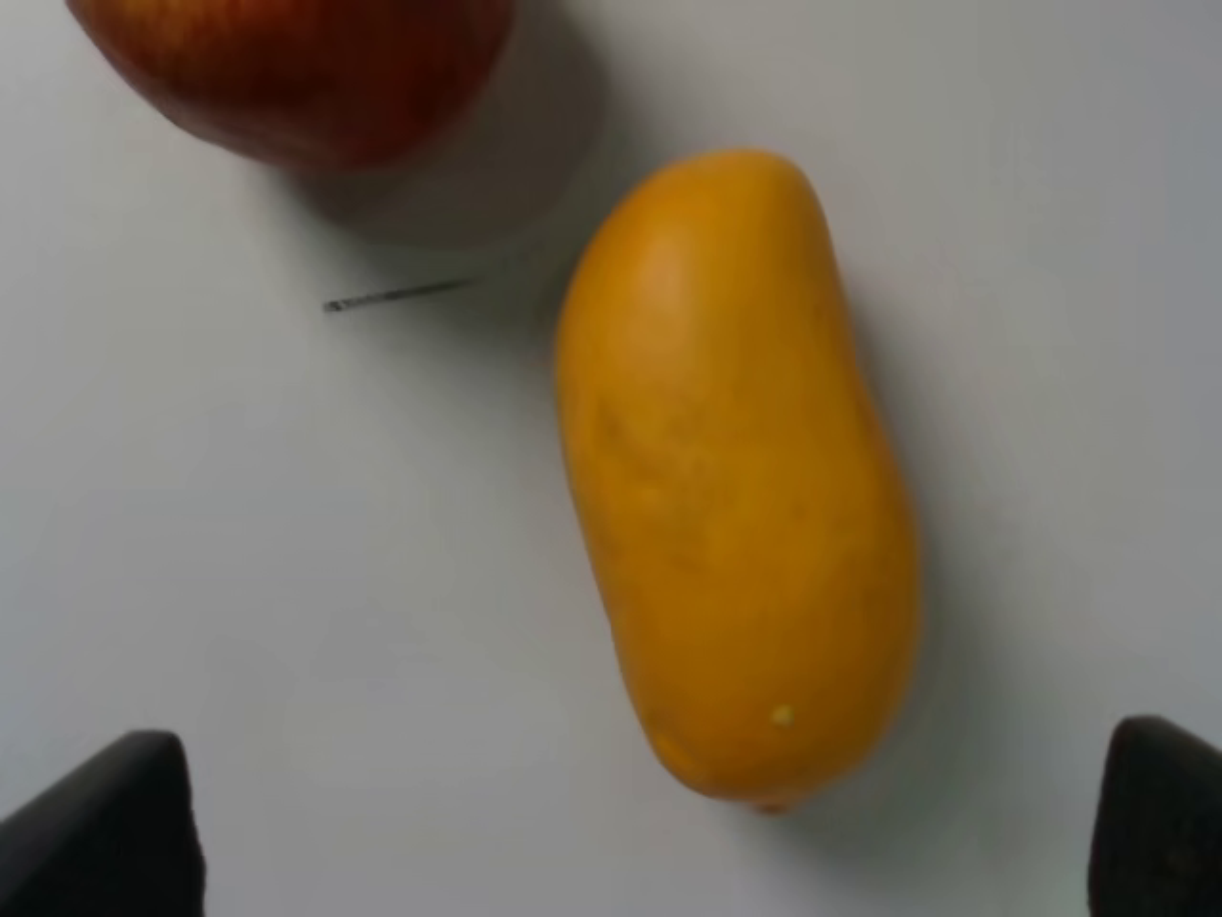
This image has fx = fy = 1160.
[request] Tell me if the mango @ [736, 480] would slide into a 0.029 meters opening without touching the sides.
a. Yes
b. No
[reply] b.
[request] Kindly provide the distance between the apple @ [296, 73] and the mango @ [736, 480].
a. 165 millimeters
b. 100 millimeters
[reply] b.
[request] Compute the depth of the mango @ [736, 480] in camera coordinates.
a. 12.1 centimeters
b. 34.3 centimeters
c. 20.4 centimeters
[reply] c.
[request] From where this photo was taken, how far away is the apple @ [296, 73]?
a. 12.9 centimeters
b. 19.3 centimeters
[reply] b.
